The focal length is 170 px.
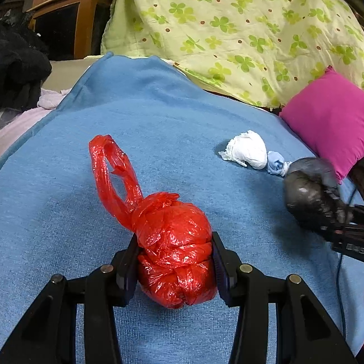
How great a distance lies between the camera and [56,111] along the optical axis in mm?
272

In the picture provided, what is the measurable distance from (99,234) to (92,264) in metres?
0.029

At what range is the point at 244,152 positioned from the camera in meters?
0.227

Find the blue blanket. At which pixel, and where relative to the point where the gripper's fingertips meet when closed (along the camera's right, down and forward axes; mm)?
(147,117), offset (-58, -163, 171)

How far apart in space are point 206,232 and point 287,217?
16.1cm

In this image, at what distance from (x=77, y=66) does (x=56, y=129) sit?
35.7cm

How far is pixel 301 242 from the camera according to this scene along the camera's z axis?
0.172m

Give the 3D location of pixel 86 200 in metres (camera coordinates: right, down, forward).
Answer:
(-0.096, 0.018, 0.155)

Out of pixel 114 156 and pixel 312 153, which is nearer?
pixel 114 156

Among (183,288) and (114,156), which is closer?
(183,288)

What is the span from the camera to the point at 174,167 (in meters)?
0.217

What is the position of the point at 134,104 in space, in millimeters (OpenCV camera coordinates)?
(-101, -168, 334)

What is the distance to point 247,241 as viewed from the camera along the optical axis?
0.163 meters

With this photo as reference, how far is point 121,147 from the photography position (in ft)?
0.734

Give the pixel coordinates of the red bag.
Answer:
(174, 252)

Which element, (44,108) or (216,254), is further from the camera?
(44,108)

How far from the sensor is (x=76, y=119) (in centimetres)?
25.9

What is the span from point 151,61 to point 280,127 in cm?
44.4

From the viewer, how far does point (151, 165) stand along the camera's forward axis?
0.687 feet
